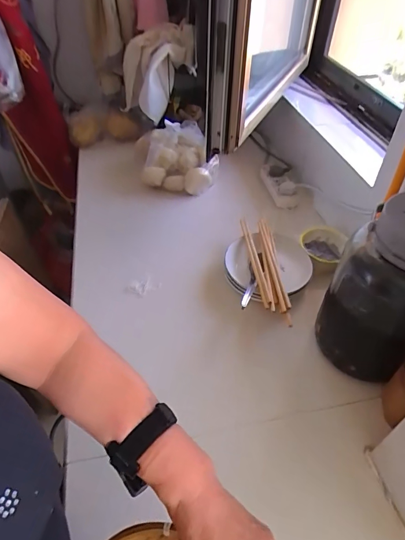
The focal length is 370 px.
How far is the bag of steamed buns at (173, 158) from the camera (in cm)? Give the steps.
Edges: (145, 159), (219, 159)
Actual size ~ 19.3 cm
Size in the image = 219 - 145 = 74 px
Depth = focal length * actual size / size in the image = 370 * 19.3 / 74 = 96.5 cm
